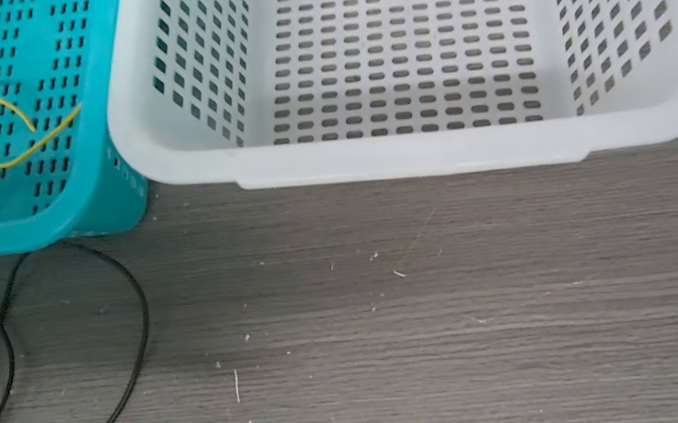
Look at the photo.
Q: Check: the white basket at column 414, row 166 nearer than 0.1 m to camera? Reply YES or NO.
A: NO
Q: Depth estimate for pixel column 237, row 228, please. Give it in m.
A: 0.314 m
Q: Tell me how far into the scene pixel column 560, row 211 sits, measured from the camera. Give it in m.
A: 0.282 m
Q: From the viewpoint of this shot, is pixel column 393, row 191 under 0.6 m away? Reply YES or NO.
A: YES
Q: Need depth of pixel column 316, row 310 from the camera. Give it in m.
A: 0.292 m
